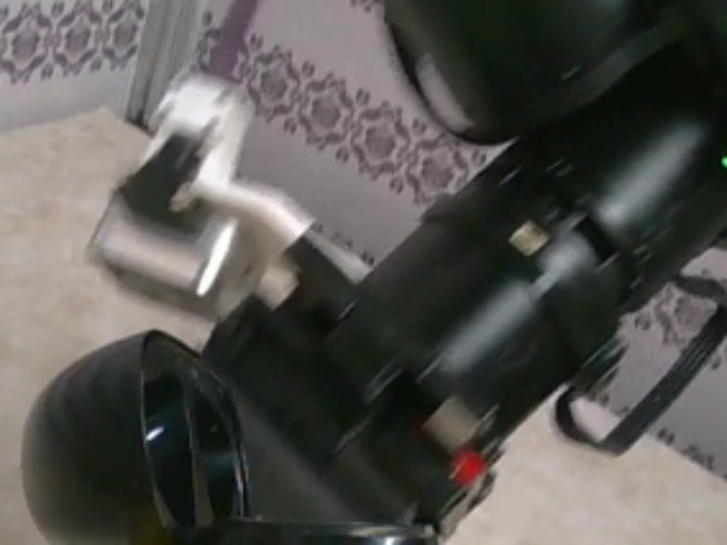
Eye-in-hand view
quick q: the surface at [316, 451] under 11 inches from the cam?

yes

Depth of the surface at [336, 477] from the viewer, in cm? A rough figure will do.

22 centimeters

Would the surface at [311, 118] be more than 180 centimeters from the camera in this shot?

no

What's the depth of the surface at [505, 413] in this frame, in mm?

250 millimeters

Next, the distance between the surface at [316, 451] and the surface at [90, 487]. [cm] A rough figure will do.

14 centimeters

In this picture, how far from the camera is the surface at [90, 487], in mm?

82 millimeters

